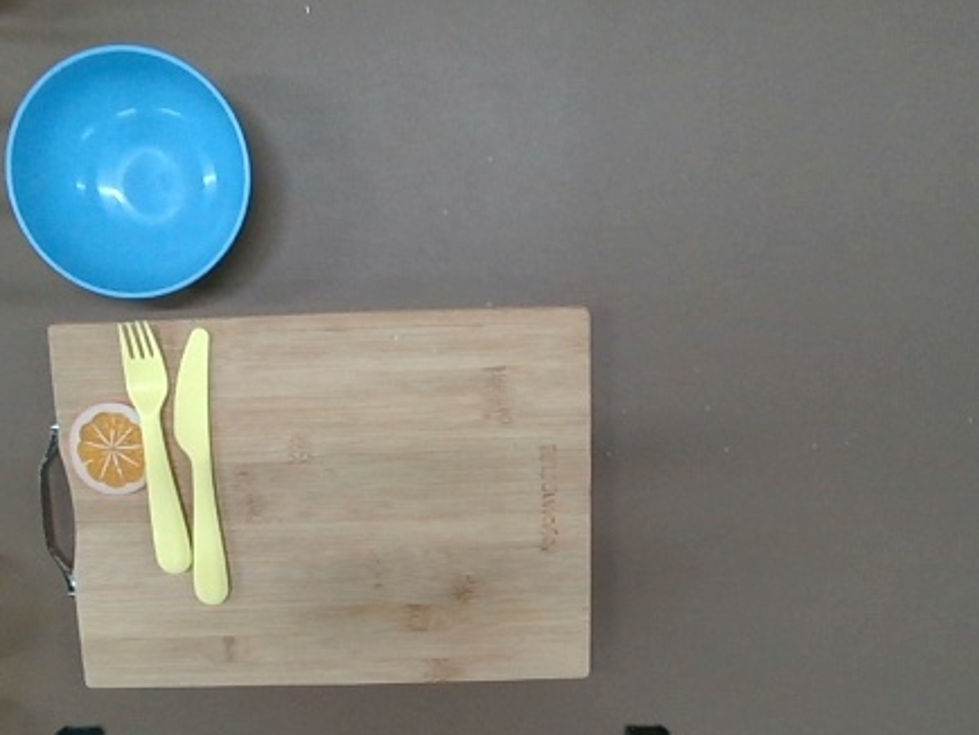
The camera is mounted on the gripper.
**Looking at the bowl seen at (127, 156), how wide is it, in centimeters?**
13.1 cm

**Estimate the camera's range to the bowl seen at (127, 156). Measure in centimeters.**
50.8 cm

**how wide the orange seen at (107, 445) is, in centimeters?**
4.5 cm

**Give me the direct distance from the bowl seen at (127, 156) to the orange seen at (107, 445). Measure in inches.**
6.8 in

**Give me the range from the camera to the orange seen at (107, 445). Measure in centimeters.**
53.8 cm

